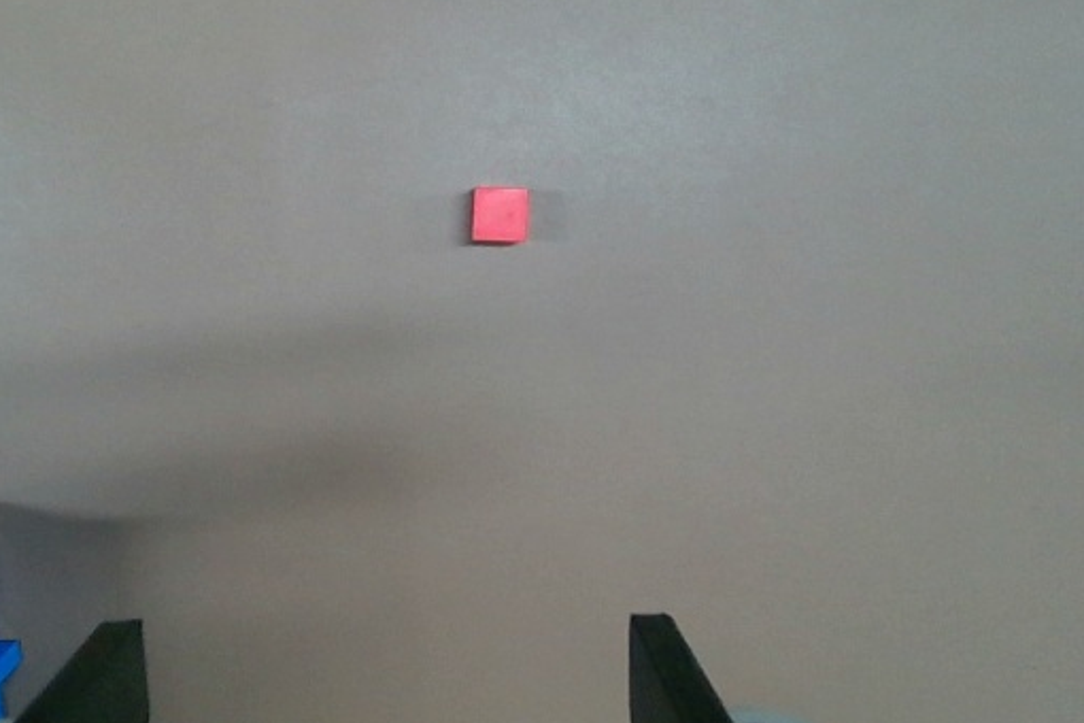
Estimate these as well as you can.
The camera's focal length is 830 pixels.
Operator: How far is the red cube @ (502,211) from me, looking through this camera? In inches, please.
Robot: 21.3 in
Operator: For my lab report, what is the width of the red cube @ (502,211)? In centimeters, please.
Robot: 3.6 cm
